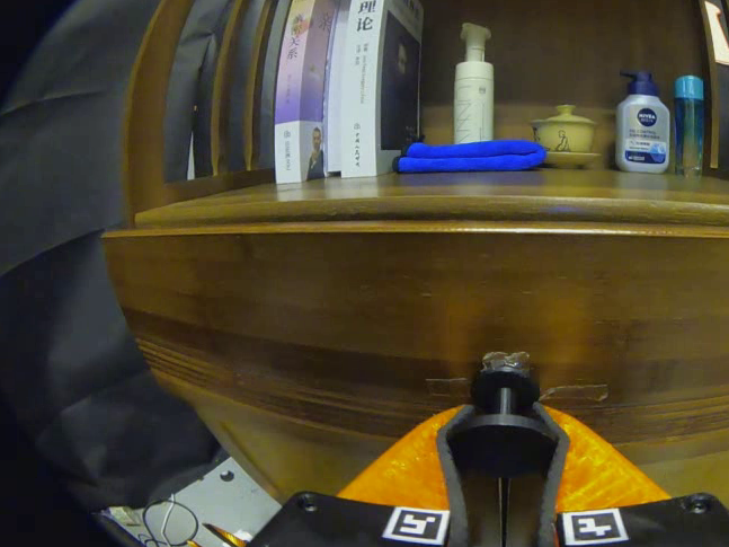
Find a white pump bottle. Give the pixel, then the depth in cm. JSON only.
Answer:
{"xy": [473, 86], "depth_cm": 33.9}

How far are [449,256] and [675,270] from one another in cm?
9.5

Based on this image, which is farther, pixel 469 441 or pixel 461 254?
pixel 461 254

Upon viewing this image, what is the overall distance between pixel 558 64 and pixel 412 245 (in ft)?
1.418

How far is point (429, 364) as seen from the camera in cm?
16.8

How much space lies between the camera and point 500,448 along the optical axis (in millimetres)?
111

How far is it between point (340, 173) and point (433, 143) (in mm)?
173

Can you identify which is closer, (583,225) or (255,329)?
(583,225)

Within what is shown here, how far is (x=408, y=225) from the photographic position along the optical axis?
153mm

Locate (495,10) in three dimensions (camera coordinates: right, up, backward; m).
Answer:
(0.132, 0.426, -0.373)

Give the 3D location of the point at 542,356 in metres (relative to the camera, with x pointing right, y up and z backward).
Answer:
(0.075, -0.043, -0.144)

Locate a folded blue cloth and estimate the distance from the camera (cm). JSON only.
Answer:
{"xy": [472, 156], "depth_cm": 31.7}

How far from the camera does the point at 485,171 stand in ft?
1.030

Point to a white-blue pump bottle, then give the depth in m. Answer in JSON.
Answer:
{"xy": [643, 129], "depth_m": 0.283}

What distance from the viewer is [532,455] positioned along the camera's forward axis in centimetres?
10.6

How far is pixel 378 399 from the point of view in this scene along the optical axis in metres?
0.187

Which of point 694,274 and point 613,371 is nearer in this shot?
point 694,274

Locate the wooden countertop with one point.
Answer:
[515,199]

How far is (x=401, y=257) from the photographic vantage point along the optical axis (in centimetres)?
15.5

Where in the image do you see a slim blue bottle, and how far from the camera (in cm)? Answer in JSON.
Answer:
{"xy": [689, 121], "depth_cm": 25.5}

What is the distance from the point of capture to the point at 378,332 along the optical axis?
0.173 meters

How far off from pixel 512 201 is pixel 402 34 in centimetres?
33.4

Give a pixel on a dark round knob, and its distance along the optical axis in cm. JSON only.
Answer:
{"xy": [505, 394], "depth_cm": 13.5}
